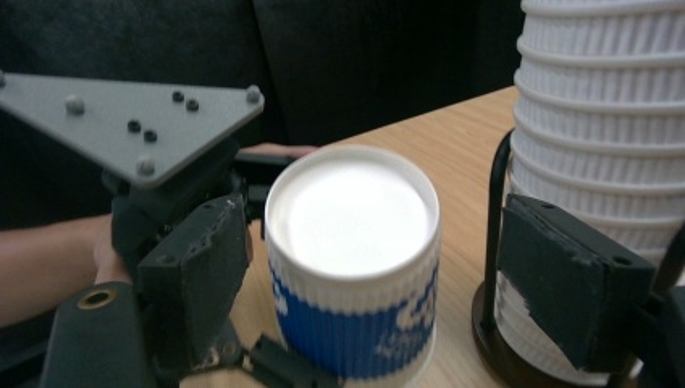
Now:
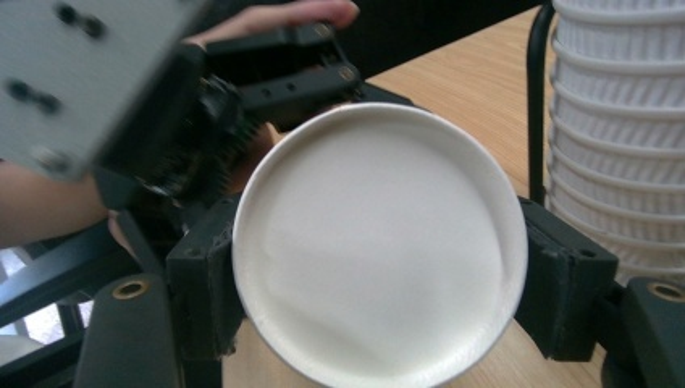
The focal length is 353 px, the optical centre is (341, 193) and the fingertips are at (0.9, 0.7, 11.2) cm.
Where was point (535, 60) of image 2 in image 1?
[497, 181]
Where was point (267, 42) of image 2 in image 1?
[274, 162]
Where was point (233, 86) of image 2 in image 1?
[245, 181]
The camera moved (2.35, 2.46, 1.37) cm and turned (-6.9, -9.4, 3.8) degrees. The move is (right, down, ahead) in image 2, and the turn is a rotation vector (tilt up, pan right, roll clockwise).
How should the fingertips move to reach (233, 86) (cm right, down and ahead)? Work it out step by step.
Same point in image 1: (245, 181)
Lens distortion: small
Without the rotation = (245, 181) rotated by (6.9, 9.4, -3.8) degrees = (302, 143)
Disparity in x = 302 - 233 = 69 px
Pixels from centre = 302 - 341 = -39 px
Depth = (focal length * move right - pixels from centre * move ahead) / disparity = (353 * 2.35 - (-39) * 1.37) / 69 = (829.55 - (-53.43)) / 69 = 882.98 / 69 = 12.8 cm
Right of the camera = (x - centre x) * depth / focal length = (233 - 341) * 12.8 / 353 = -3.9 cm
Down from the camera = (y - centre y) * depth / focal length = (86 - 193) * 12.8 / 353 = -3.9 cm
Offset = (right, down, depth) - fingertips = (-3.9, -3.9, 12.8) - (0.9, 0.7, 11.2) = (-4.8, -4.6, 1.6) cm
If I closed now, would that point be between the fingertips? no
